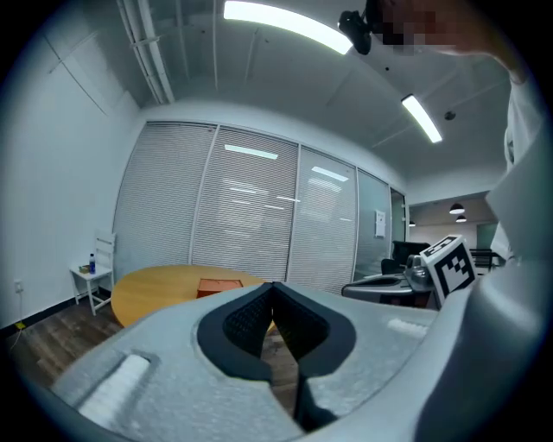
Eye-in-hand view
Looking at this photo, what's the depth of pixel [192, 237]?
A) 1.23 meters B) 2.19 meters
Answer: A
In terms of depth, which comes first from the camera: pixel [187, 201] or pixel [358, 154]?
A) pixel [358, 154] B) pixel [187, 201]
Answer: B
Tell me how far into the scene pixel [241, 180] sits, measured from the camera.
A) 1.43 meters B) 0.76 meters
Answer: A
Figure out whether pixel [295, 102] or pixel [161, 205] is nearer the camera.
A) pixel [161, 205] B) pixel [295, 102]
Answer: A
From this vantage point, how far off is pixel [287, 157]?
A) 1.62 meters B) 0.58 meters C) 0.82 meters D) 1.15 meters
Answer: A
